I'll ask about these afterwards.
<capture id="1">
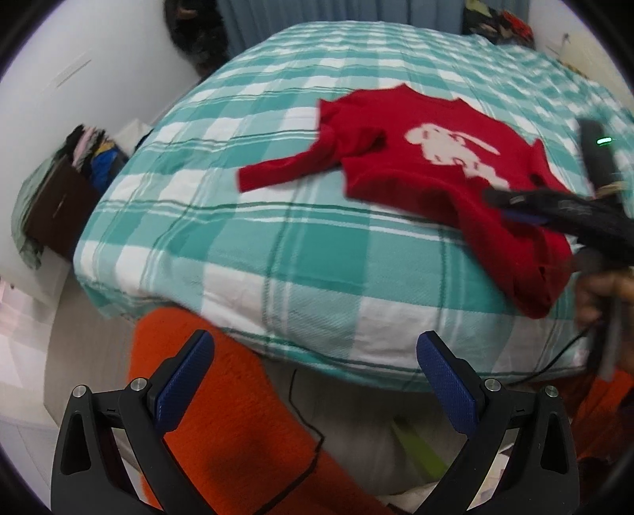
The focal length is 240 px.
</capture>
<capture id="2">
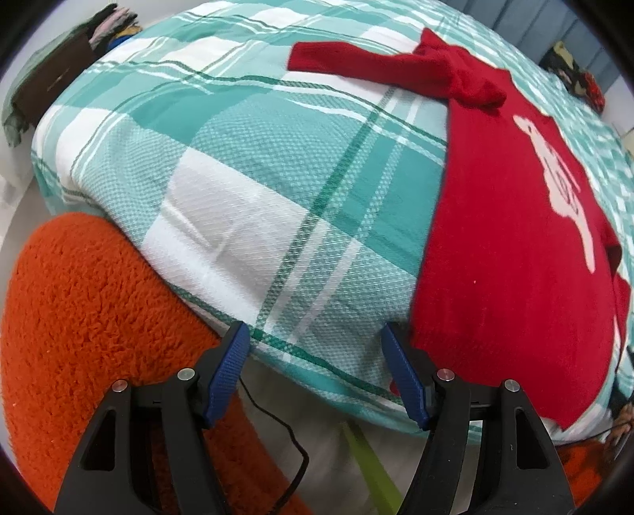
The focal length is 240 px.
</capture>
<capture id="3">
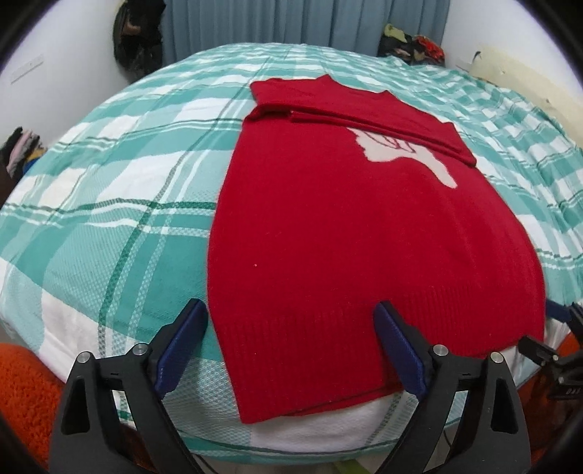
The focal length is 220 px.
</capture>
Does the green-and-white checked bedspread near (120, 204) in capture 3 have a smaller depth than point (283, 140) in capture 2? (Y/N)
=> N
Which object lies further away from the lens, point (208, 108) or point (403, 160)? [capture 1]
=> point (208, 108)
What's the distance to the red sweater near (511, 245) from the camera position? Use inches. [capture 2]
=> 4.4
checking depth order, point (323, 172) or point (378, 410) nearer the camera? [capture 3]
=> point (378, 410)
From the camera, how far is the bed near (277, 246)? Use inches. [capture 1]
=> 10.2
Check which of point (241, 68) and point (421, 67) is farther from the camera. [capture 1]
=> point (241, 68)
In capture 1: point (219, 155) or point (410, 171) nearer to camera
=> point (410, 171)
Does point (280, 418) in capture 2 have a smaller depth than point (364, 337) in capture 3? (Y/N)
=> N
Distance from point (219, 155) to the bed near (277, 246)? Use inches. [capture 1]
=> 10.0
